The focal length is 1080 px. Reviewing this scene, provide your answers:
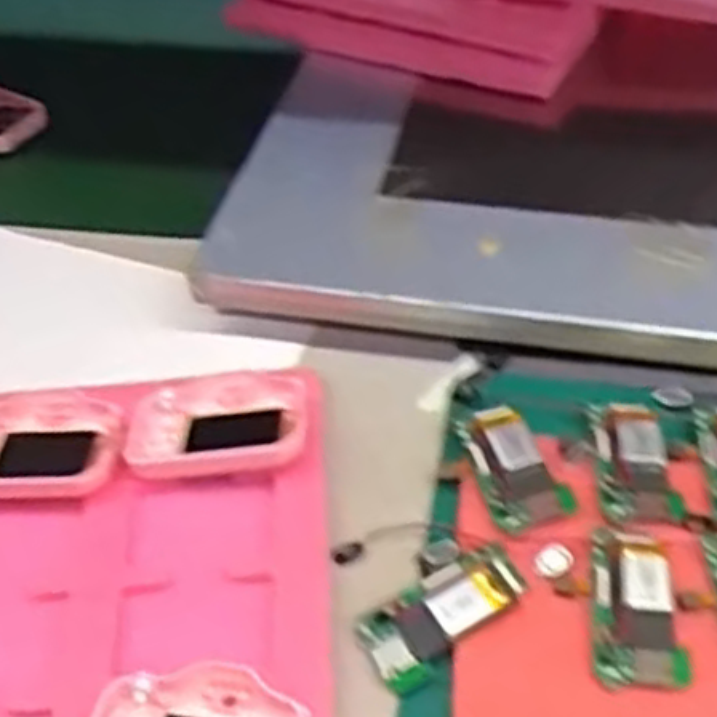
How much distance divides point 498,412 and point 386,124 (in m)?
0.205

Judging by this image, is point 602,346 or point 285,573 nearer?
point 285,573

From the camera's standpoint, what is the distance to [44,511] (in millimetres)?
499

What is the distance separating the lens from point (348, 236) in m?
0.572

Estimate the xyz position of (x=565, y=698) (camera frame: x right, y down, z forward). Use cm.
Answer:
(8.1, 13.3, 41.8)

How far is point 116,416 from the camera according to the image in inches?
20.45

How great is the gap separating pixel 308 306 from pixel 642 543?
204mm

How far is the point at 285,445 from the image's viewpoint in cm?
49.1

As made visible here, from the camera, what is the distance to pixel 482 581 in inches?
17.64

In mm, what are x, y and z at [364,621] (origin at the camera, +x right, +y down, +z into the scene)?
(3, 111, 453)

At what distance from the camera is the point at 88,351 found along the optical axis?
0.595 meters

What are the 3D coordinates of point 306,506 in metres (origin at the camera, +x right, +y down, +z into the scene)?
(-0.023, 0.067, 0.487)

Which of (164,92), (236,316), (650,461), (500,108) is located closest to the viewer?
(650,461)

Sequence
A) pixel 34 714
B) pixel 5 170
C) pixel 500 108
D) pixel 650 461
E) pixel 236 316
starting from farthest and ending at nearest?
pixel 5 170, pixel 500 108, pixel 236 316, pixel 650 461, pixel 34 714

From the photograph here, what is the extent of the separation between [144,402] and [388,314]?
127mm

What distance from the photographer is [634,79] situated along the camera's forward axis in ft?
2.229

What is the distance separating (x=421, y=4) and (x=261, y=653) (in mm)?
423

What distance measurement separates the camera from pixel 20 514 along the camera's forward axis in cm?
49.9

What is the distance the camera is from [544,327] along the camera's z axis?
0.513 m

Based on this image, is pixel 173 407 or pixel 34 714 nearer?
pixel 34 714

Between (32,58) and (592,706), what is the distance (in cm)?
67.1

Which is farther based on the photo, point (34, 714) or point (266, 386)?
point (266, 386)

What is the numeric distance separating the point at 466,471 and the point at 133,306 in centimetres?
21.6
